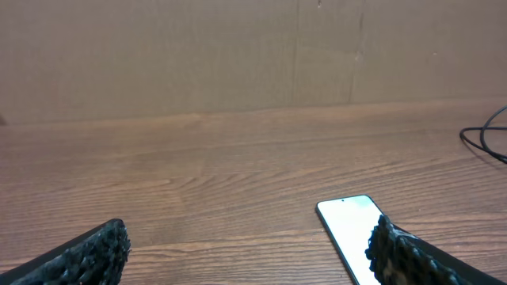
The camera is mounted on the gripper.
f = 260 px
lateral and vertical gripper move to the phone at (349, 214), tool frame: 11.8 cm to the right; 14.5 cm down.
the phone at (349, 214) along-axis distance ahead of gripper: 17.5 cm.
